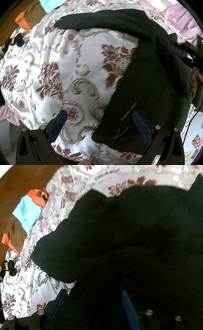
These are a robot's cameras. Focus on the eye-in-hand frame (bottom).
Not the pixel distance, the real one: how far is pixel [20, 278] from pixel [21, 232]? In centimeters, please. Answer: about 33.6 cm
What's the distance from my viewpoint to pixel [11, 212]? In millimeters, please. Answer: about 625 mm
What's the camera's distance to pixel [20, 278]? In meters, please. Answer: about 0.493 m
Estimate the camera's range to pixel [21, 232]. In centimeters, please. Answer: about 61.5 cm
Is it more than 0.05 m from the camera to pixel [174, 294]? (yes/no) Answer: yes
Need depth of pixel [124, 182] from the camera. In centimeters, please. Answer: about 25.7 cm
